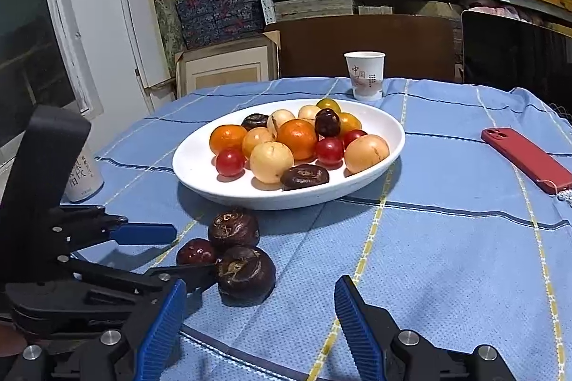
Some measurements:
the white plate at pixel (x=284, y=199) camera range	21 cm
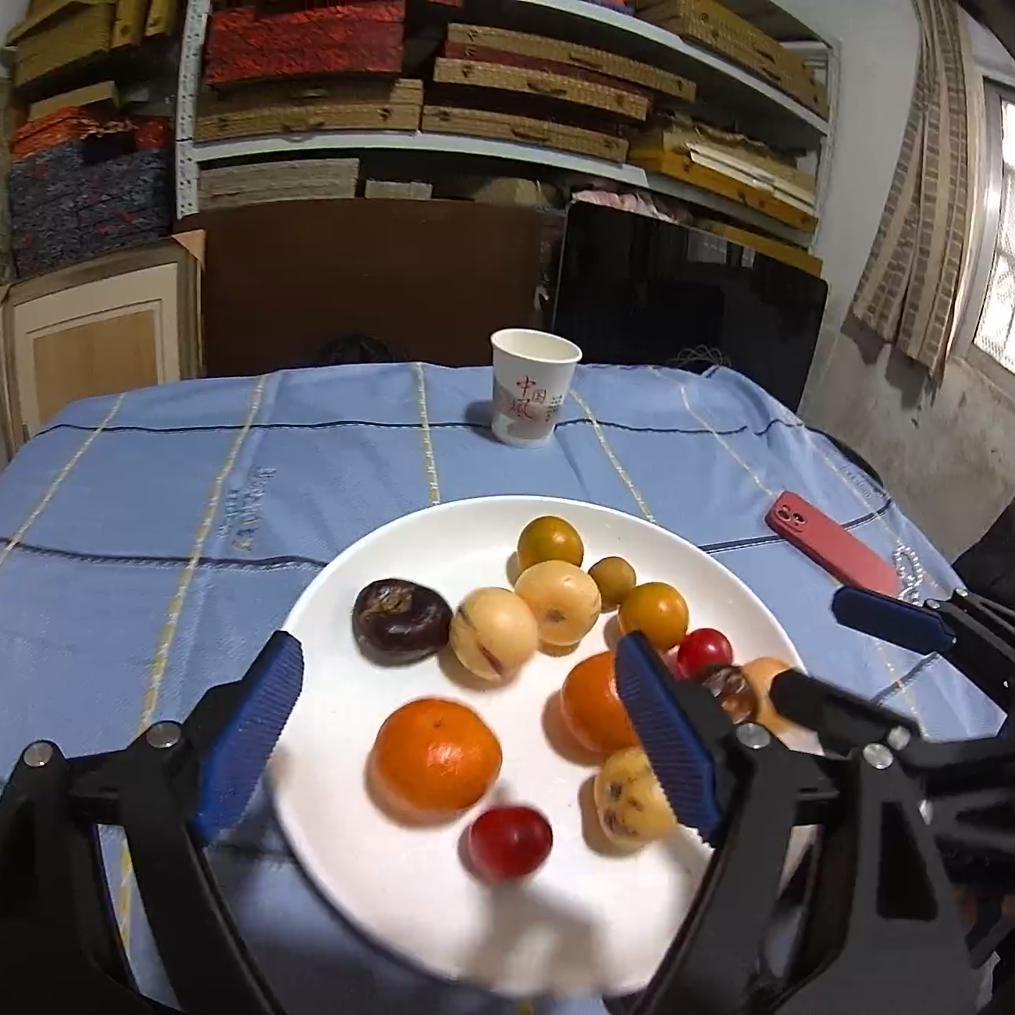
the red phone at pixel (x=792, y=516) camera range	34 cm
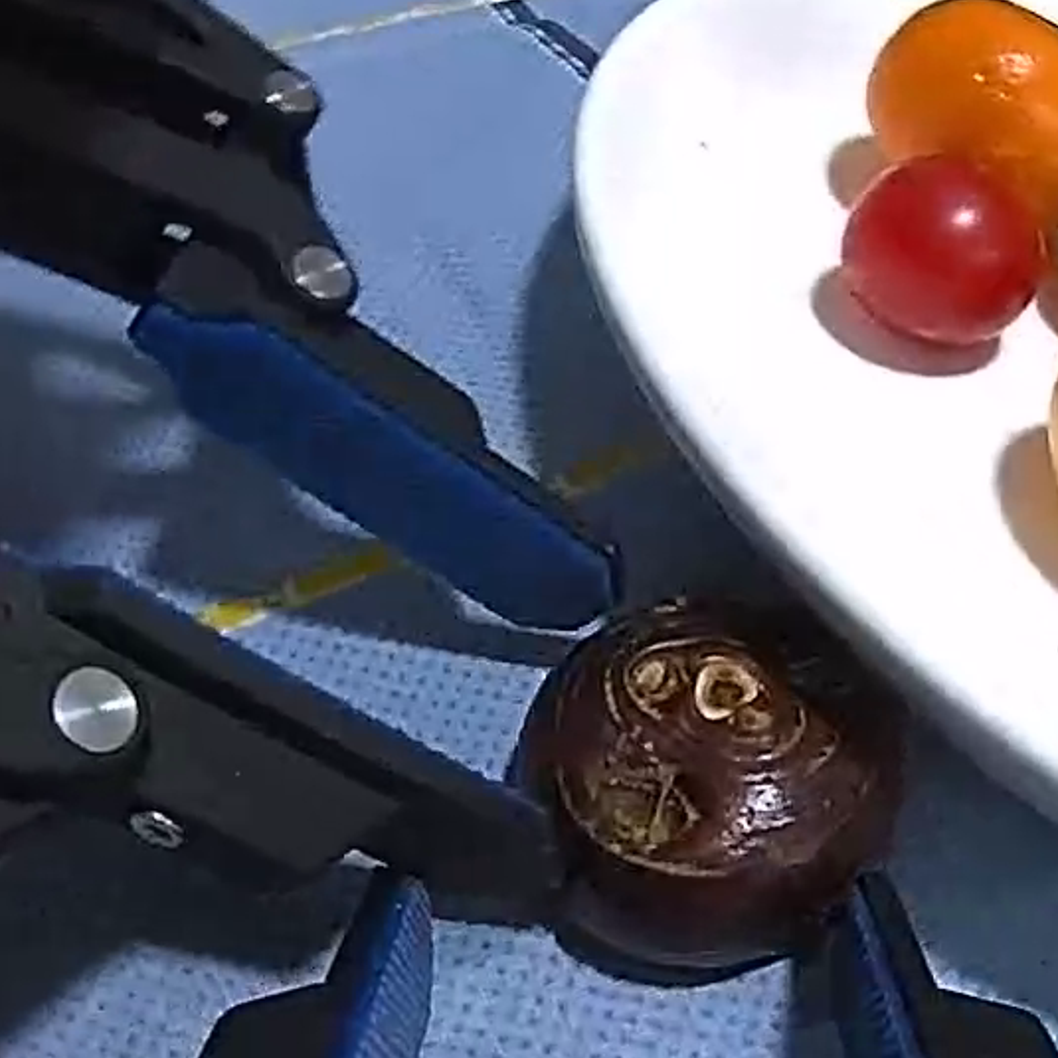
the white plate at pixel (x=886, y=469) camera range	17 cm
